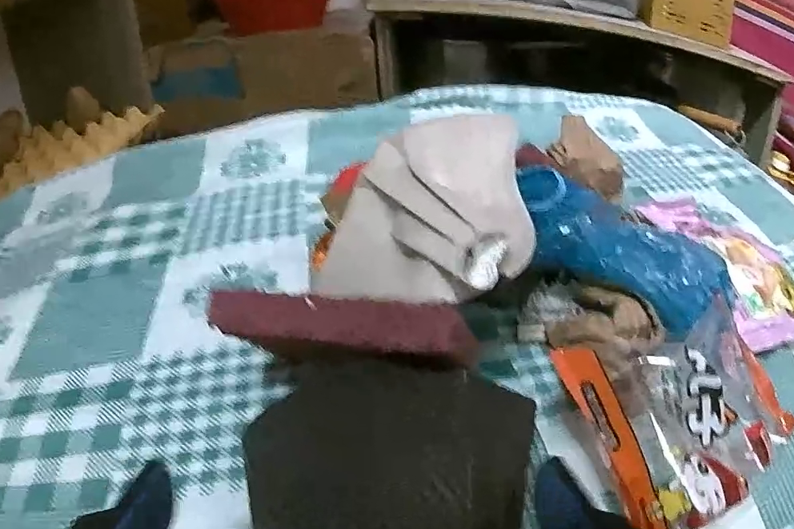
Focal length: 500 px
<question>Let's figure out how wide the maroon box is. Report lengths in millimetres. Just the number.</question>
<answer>16</answer>
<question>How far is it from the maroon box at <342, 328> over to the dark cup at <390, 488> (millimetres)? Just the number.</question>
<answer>53</answer>
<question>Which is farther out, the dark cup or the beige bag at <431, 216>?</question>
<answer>beige bag</answer>
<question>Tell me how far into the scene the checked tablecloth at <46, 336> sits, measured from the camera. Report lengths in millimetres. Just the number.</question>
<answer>228</answer>
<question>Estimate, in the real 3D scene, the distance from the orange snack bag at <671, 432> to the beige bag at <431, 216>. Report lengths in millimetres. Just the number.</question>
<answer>108</answer>
